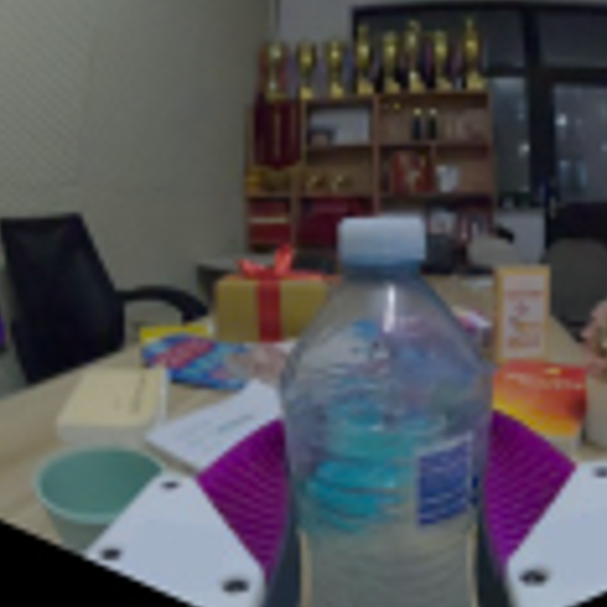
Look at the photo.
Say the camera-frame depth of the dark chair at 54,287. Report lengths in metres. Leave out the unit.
1.47

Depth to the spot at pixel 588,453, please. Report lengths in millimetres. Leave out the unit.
367

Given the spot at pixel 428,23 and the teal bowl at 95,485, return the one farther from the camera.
spot at pixel 428,23

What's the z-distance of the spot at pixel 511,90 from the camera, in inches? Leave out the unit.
114

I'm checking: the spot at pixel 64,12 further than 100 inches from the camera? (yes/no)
no

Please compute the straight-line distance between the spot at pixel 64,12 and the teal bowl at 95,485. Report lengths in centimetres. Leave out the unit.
214

